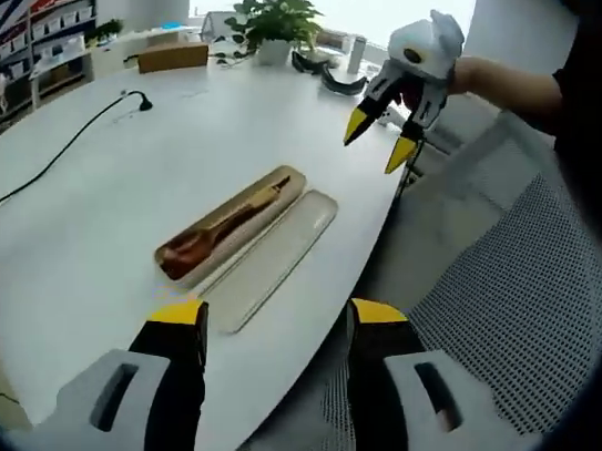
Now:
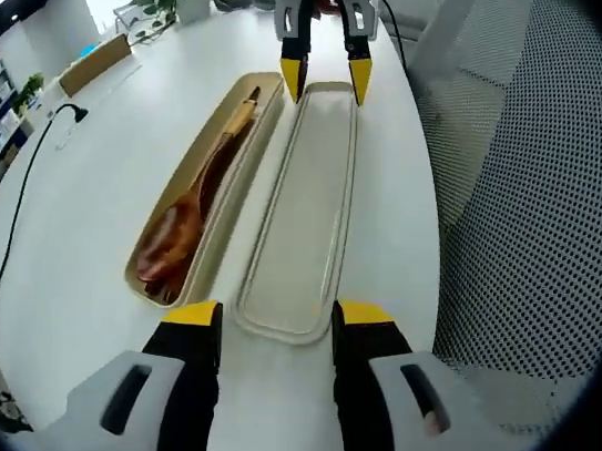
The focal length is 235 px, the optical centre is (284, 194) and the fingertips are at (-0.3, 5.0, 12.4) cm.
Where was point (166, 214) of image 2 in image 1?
[195, 234]
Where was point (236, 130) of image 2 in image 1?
[257, 205]
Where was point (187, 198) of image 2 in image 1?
[209, 232]
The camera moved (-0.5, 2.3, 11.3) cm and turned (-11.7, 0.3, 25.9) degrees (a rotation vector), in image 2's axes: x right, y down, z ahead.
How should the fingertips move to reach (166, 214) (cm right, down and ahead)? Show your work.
Same point in image 1: (195, 234)
Lens distortion: too large to triangulate
Estimated depth ≈ 14.2 cm
Right of the camera ≈ -7.8 cm
Down from the camera ≈ 1.3 cm
Offset = (right, down, depth) - fingertips = (-7.8, 1.3, 14.2) - (-0.3, 5.0, 12.4) = (-7.5, -3.7, 1.8) cm
Would closing now pinch that exact spot? no
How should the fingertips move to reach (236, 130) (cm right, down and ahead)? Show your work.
Same point in image 1: (257, 205)
Lens distortion: too large to triangulate
Estimated depth ≈ 19.3 cm
Right of the camera ≈ -4.1 cm
Down from the camera ≈ -5.5 cm
Offset = (right, down, depth) - fingertips = (-4.1, -5.5, 19.3) - (-0.3, 5.0, 12.4) = (-3.8, -10.5, 6.9) cm
Would closing now pinch that exact spot? no
